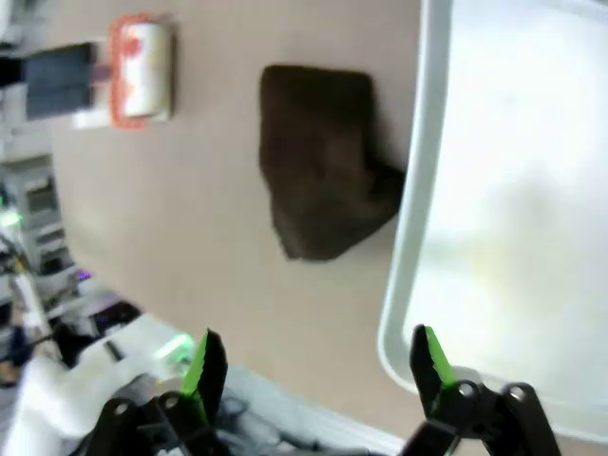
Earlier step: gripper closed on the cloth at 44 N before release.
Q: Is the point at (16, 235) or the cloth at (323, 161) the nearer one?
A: the cloth at (323, 161)
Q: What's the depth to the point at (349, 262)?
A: 30.9 centimetres
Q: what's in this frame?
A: A wrist-camera view of a tan table with a dark brown cloth lying next to a white tray, with two black and green gripper fingers at the bottom edge.
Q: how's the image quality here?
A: Blurry, with the tray overexposed
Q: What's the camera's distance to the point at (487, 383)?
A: 25.6 centimetres
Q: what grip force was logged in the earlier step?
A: The logged grip force was 44 N.
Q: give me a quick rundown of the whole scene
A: The camera looks at a tan tabletop with a dark brown cloth in the middle and a large white tray on the right. At the upper left there's a white and orange-red item beside something black, and the left edge shows a cluttered background with some white equipment. Two dark gripper fingers with green inner faces come in from the bottom.
